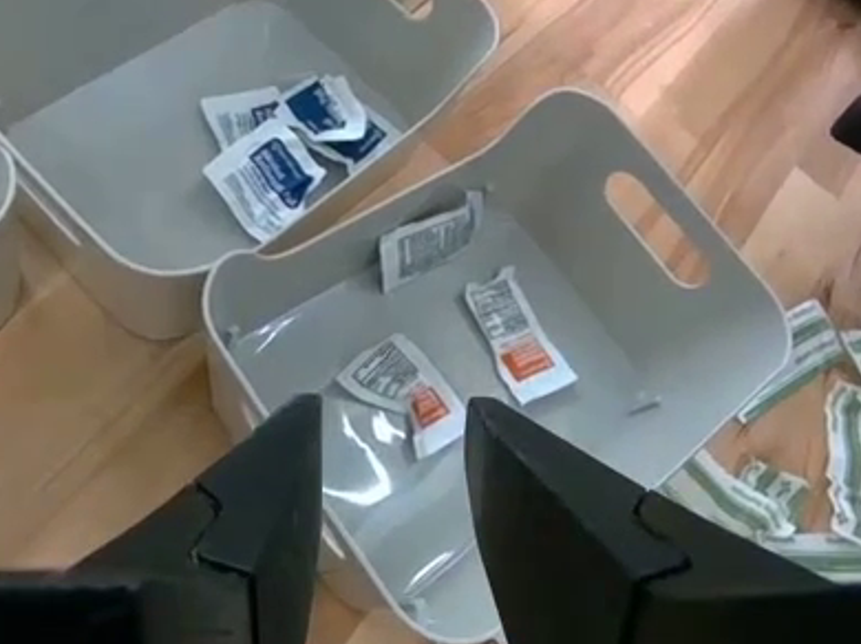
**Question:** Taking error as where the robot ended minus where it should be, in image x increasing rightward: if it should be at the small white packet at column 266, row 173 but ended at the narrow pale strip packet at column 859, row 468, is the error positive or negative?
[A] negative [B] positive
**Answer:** [B]

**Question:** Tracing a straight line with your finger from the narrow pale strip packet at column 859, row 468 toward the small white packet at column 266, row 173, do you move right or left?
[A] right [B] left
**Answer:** [B]

